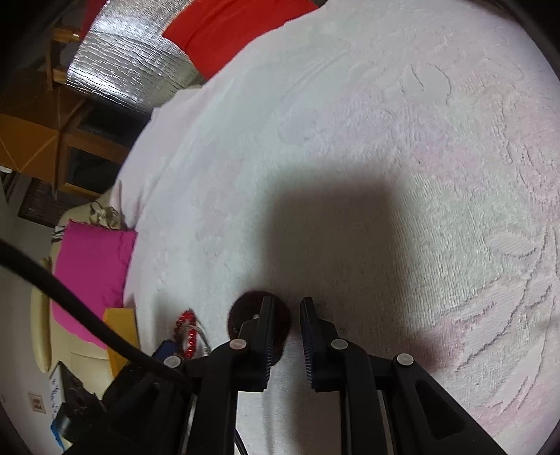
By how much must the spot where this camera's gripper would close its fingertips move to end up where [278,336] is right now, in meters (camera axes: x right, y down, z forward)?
(-0.004, 0.024, 0.005)

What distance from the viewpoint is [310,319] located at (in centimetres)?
9.9

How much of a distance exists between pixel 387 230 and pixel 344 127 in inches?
3.38

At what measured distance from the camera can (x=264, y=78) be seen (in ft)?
0.767

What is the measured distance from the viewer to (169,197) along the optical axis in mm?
331

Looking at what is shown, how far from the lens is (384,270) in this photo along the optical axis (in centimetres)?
10.5

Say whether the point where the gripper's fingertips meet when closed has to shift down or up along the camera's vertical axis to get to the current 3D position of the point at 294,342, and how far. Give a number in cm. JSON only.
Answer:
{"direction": "down", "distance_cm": 2.6}

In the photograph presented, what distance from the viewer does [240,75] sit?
0.296 m

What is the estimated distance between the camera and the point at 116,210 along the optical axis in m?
0.516

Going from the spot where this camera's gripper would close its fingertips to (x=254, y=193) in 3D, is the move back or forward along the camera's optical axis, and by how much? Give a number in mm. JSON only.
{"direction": "forward", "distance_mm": 53}

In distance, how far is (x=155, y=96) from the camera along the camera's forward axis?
0.638 metres

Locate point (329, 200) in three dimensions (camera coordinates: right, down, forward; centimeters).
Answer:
(2.9, -2.9, 13.5)

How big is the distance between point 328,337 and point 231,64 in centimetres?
52.3

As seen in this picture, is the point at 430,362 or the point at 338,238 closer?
the point at 430,362

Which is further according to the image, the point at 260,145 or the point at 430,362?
the point at 260,145

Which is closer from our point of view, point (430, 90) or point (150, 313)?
point (430, 90)

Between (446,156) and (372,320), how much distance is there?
0.104 meters

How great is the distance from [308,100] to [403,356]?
20.7cm

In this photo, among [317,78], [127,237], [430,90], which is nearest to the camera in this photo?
[430,90]

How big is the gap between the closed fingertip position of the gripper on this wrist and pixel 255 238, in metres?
0.063

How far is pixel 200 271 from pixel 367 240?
17.3 centimetres

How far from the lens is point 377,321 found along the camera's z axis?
0.330 feet

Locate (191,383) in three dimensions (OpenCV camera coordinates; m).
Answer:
(-0.033, 0.049, 0.060)

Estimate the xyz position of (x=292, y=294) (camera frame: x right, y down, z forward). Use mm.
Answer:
(6, 31, 138)

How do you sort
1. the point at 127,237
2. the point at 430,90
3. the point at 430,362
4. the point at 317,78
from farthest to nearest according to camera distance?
the point at 127,237 > the point at 317,78 > the point at 430,90 > the point at 430,362

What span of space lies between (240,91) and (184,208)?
200 millimetres

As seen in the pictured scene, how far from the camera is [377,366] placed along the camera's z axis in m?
0.070
